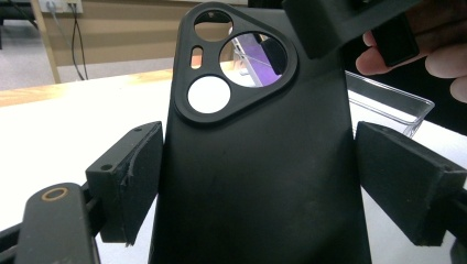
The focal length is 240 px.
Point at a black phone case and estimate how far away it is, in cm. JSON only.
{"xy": [260, 205], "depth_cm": 8.1}
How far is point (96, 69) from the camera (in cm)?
140.1
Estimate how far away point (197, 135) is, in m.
0.088
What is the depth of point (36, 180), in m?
0.208
